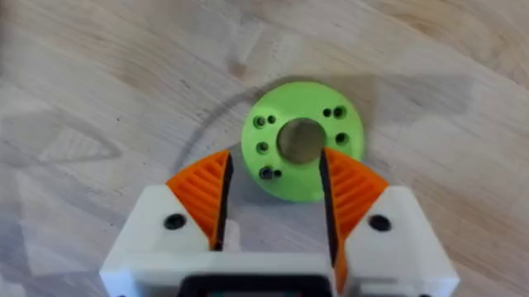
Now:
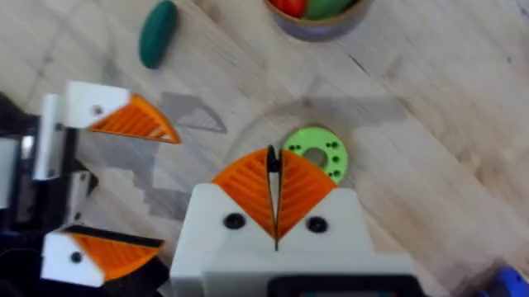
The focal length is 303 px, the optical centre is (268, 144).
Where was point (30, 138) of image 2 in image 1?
out of view
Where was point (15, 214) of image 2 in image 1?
out of view
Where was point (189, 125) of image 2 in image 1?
[59, 161]
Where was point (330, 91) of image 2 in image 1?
[270, 35]
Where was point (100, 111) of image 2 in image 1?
out of view
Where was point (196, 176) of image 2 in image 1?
[95, 241]
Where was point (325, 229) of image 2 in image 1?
on the gripper
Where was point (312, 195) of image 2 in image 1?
on the gripper
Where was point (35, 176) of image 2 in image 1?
out of view
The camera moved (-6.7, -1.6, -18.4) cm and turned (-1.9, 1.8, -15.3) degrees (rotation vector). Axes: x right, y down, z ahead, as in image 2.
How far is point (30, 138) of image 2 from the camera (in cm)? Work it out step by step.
Same point in image 1: out of view, so can't triangulate
Depth by eye ≈ 24.4 cm
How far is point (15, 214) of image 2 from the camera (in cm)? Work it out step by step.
Same point in image 1: out of view, so can't triangulate
Depth by eye ≈ 24.4 cm
